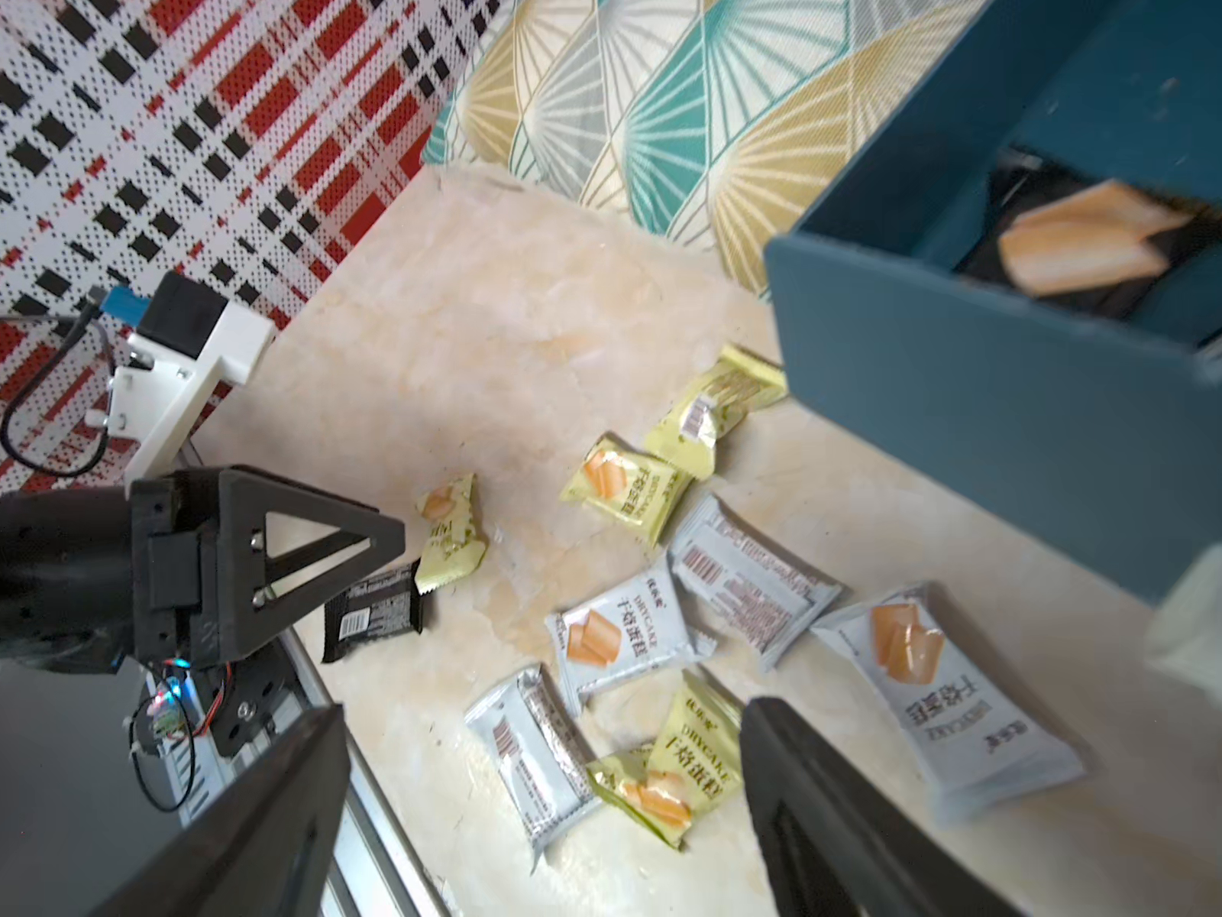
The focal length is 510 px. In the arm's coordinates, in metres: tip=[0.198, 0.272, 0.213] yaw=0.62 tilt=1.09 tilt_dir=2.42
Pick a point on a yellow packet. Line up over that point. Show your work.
Yellow packet: pixel (743, 383)
Going straight down, the gripper lands at: (696, 783)
Offset right in the picture: about 0.059 m
Offset up in the picture: about 0.188 m
Picture right, in the arm's axes = (cos(yaw), sin(yaw)) = (cos(0.62), sin(0.62)) = (0.814, 0.581)
Picture up, in the arm's axes = (-sin(yaw), cos(yaw)) = (-0.581, 0.814)
Move = offset right * picture right + offset up * picture up = 0.059 * (0.814, 0.581) + 0.188 * (-0.581, 0.814) = (-0.061, 0.187) m
New position = tip + move = (0.198, 0.272) + (-0.061, 0.187) = (0.137, 0.459) m
Distance to move = sqrt((-0.061)^2 + 0.187^2) = 0.197 m
Already lined up (within 0.02 m)? 0.197 >= 0.02, so no
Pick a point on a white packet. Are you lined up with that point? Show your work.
White packet: pixel (987, 753)
Going straight down, the gripper lands at: (696, 783)
Offset right in the picture: about 0.113 m
Offset up in the picture: about 0.009 m
Picture right, in the arm's axes = (cos(yaw), sin(yaw)) = (cos(0.62), sin(0.62)) = (0.814, 0.581)
Picture up, in the arm's axes = (-sin(yaw), cos(yaw)) = (-0.581, 0.814)
Move = offset right * picture right + offset up * picture up = 0.113 * (0.814, 0.581) + 0.009 * (-0.581, 0.814) = (0.087, 0.073) m
New position = tip + move = (0.198, 0.272) + (0.087, 0.073) = (0.285, 0.345) m
Distance to move = sqrt(0.087^2 + 0.073^2) = 0.114 m
Lined up (within 0.02 m)? 0.114 >= 0.02, so no
